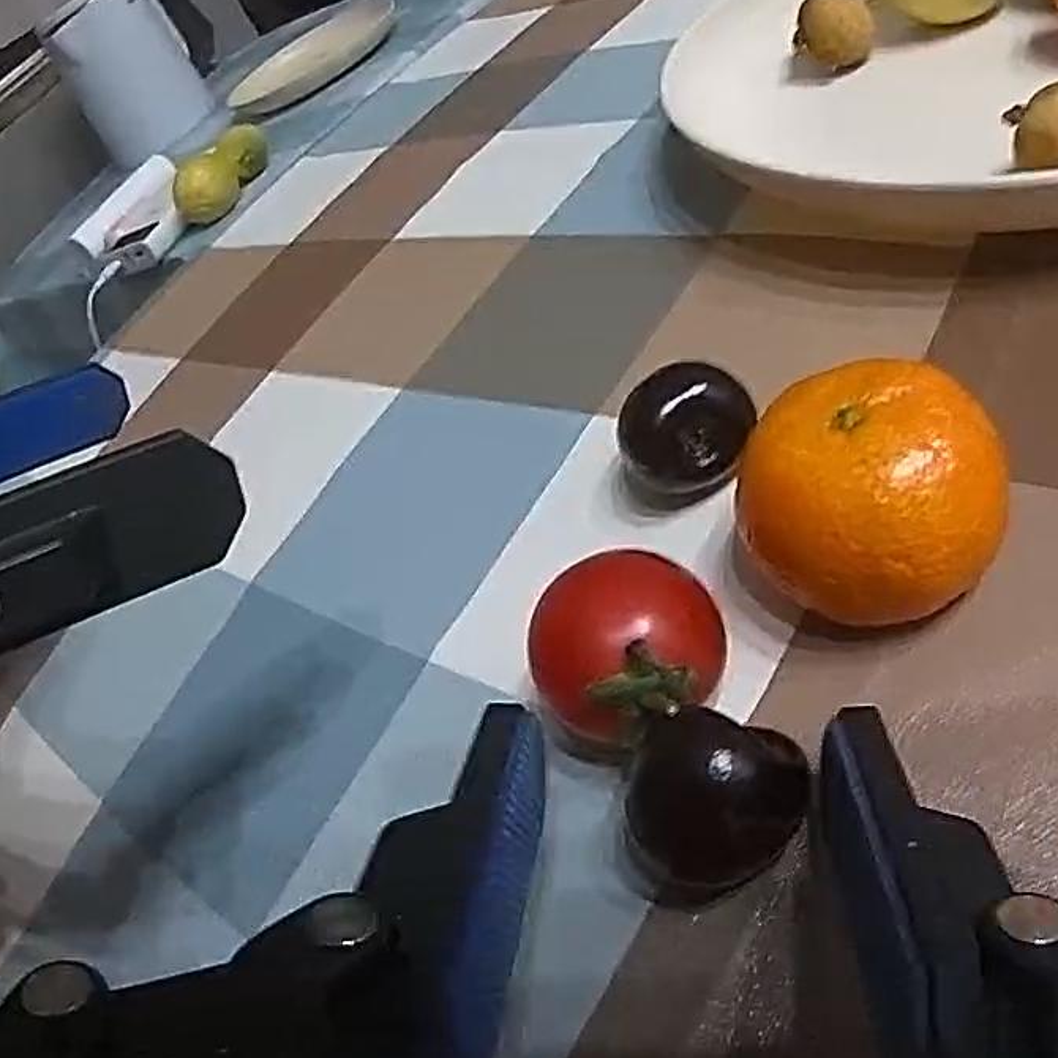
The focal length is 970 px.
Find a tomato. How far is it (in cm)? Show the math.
Position in the image: (626, 638)
Edge pixels: (535, 688), (710, 596)
Span in the image = √((710 − 535)² + (688 − 596)²) = 198 px
Actual span ≈ 3.6 cm
Distance = focal length × actual span / span in the image = 970 × 3.6 / 198 = 17.6 cm
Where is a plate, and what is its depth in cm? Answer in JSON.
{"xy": [907, 139], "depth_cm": 29.1}
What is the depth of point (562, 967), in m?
0.165
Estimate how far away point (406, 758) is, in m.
0.209
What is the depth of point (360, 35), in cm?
98.2
